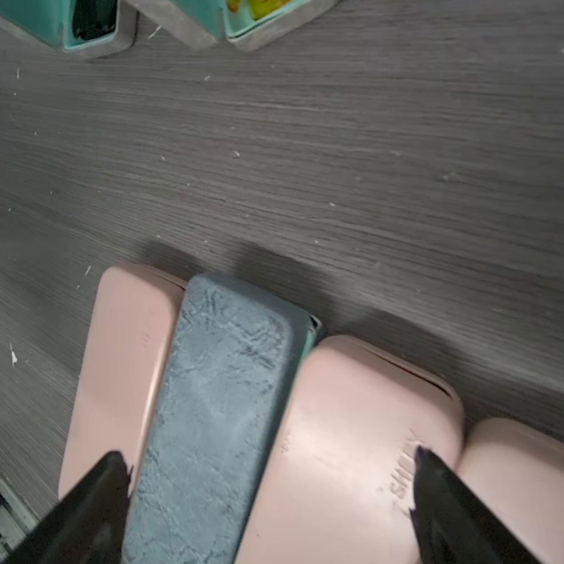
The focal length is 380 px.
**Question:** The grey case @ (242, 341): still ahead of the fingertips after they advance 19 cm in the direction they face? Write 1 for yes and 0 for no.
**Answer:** 0

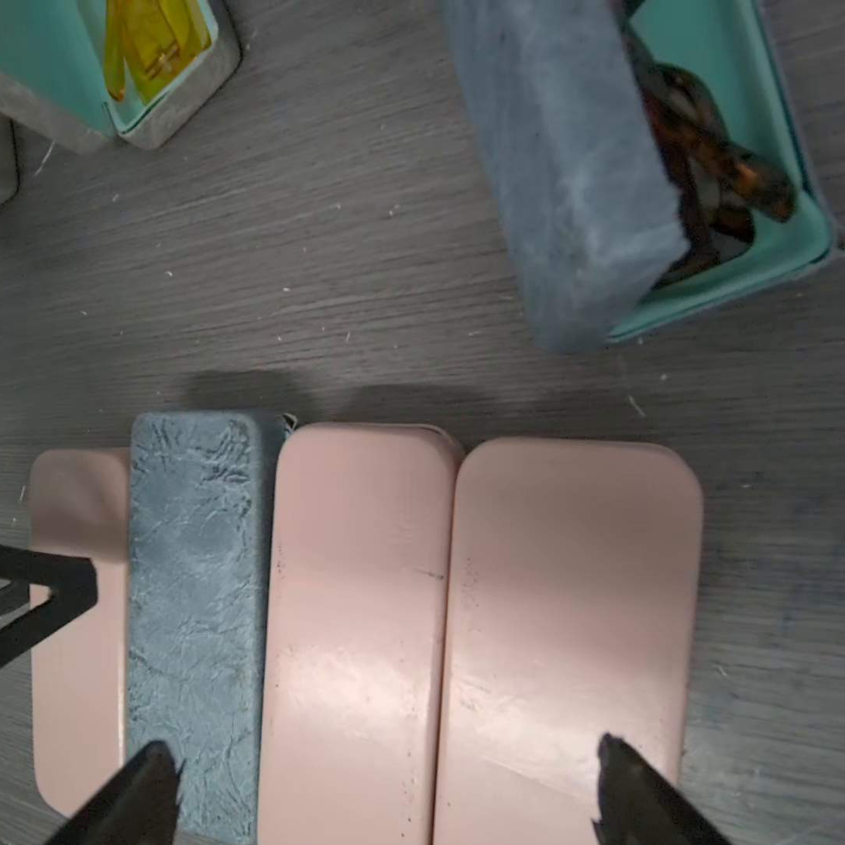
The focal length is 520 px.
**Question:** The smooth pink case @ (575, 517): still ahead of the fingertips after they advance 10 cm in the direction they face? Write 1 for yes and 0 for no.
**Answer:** 0

